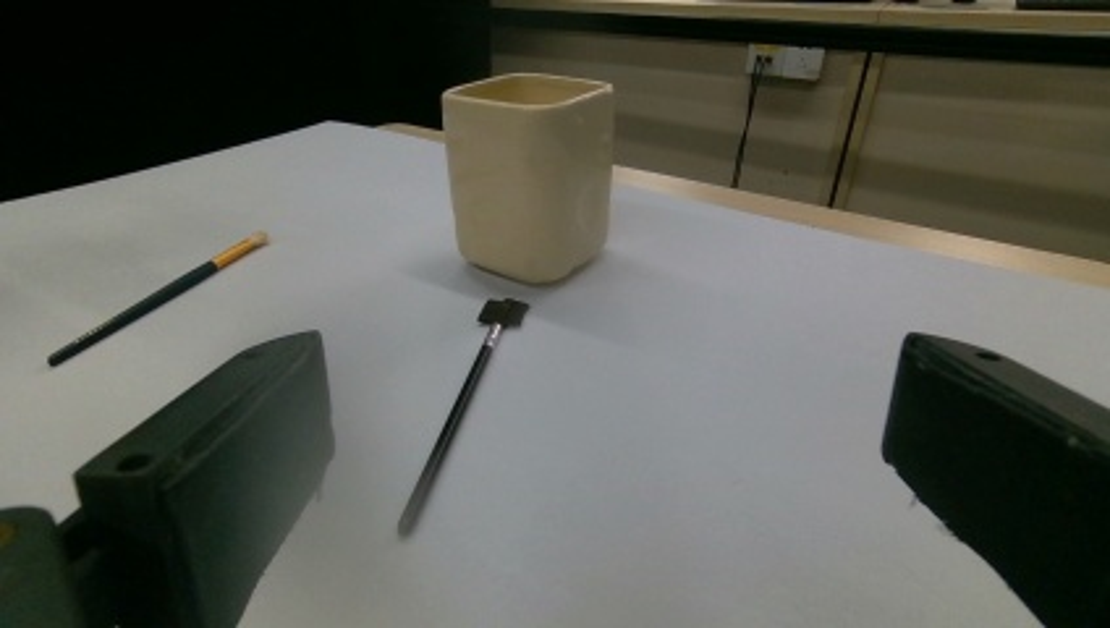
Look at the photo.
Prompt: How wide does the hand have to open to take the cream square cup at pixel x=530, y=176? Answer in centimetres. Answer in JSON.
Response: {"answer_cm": 9.9}

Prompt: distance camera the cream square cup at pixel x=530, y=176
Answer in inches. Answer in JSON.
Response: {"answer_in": 12.2}

